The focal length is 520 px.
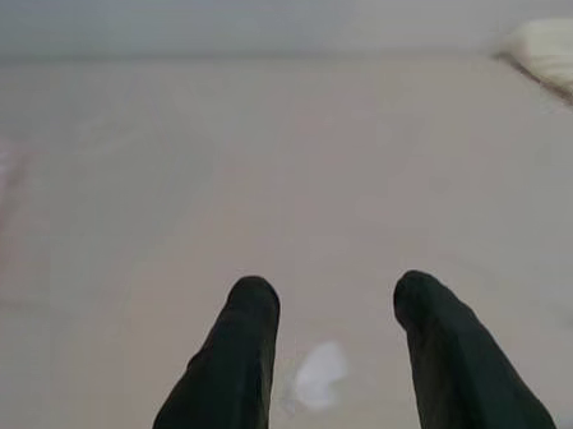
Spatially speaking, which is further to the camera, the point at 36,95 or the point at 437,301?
the point at 36,95

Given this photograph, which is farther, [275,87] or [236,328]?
[275,87]

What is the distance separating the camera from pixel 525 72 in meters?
1.089

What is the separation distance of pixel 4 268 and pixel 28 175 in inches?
7.69

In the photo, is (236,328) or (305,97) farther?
(305,97)

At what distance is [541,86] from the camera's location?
103.9 cm

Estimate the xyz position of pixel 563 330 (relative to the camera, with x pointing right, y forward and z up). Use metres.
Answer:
(0.312, 0.575, -0.130)

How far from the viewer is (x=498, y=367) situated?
0.073m

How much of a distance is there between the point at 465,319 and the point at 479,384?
15 mm

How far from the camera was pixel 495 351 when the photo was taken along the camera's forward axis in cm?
7.7

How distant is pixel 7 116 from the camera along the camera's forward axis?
2.890ft

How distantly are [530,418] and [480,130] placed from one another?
90.3 cm

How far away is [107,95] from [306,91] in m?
0.361

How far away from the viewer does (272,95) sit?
3.147 ft

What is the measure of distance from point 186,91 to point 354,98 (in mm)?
308

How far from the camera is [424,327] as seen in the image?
0.088 meters

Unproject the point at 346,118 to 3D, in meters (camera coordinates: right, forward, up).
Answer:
(0.106, 0.906, 0.169)

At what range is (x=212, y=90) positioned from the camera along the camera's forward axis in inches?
37.88

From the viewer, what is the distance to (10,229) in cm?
68.5

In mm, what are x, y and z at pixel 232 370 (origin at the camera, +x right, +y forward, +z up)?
(-7, 73, -22)

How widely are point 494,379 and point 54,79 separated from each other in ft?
3.432
